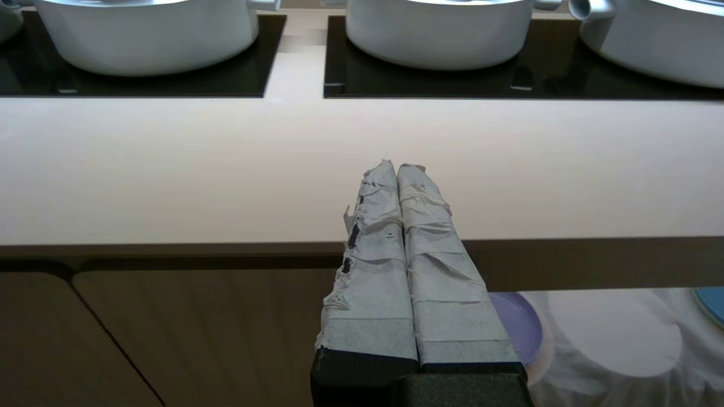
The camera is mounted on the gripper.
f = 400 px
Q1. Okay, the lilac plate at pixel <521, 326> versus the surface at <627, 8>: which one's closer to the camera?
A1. the surface at <627, 8>

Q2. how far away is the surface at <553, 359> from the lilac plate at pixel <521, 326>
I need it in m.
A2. about 0.074 m

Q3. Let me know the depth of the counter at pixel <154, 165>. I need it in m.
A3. about 0.440 m

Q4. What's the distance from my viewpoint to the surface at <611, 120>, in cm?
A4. about 53.5 cm

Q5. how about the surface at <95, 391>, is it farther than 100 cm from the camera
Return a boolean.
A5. false

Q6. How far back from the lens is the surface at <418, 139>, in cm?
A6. about 48.9 cm

